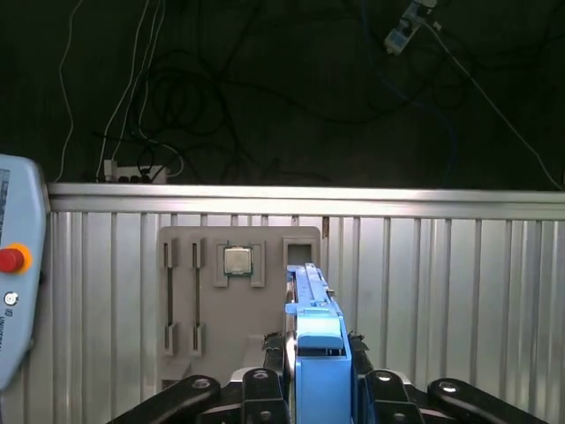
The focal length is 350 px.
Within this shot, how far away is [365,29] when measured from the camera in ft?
4.11

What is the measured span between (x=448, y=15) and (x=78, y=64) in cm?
138.4

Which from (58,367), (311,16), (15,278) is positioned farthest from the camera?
(311,16)

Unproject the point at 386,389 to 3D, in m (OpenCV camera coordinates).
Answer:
(0.031, 0.052, 0.104)

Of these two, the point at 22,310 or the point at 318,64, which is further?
the point at 318,64

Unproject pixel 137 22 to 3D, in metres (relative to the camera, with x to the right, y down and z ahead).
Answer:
(-0.542, -0.724, 1.291)

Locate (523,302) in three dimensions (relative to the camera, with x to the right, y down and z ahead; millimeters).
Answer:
(318, 114, 456)

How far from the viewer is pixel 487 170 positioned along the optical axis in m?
1.28

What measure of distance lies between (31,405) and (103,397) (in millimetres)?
99

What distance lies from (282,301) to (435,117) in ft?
3.62

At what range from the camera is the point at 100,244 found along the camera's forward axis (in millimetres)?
460

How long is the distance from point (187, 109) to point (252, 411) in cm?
132.2

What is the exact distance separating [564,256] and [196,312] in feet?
1.60

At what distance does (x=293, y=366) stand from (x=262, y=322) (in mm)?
326

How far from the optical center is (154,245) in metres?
0.46

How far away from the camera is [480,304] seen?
456 millimetres

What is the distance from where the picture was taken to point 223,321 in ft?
1.48

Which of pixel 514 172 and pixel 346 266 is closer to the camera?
pixel 346 266

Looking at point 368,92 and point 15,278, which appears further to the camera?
point 368,92

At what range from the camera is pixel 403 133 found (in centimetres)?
127.6

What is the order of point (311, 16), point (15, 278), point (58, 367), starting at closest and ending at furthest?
point (15, 278) → point (58, 367) → point (311, 16)

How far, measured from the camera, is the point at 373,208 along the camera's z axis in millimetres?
455

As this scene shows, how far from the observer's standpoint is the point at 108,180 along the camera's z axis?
1.28 meters
